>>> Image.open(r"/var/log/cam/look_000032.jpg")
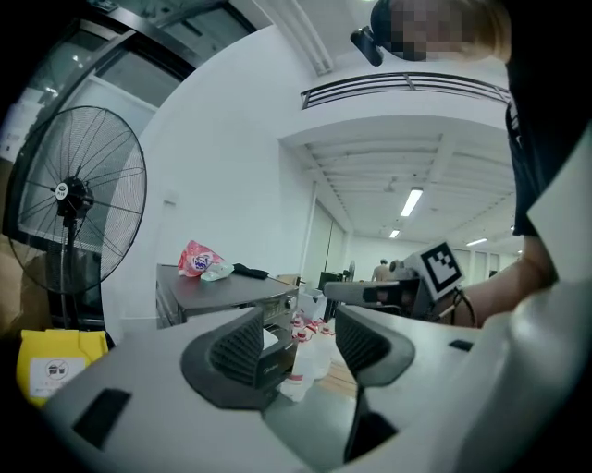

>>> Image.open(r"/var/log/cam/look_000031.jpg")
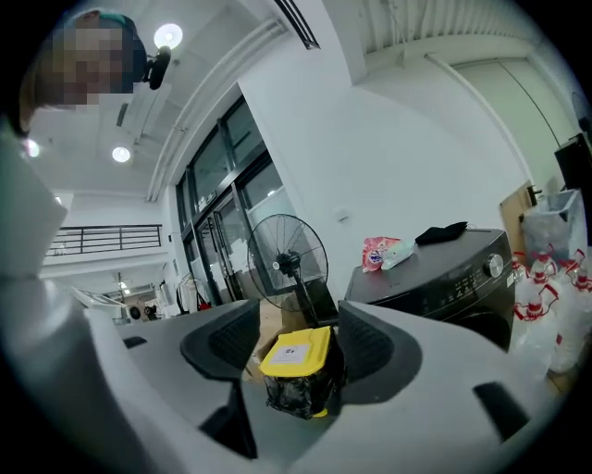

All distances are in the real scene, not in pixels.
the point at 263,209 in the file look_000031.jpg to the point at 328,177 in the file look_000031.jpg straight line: 1.06 m.
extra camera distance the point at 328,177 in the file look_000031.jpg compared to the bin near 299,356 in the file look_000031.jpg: 0.59 m.
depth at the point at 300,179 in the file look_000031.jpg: 1.34 m.
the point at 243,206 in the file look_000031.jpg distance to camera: 2.06 m.
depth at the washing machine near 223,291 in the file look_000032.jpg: 0.47 m.
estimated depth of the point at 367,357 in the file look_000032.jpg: 0.07 m.
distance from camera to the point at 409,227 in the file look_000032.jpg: 3.89 m.
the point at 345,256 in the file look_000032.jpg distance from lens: 5.18 m.
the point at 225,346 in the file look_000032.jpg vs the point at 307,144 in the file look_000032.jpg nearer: The point at 225,346 in the file look_000032.jpg.
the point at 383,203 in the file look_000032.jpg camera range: 3.14 m.
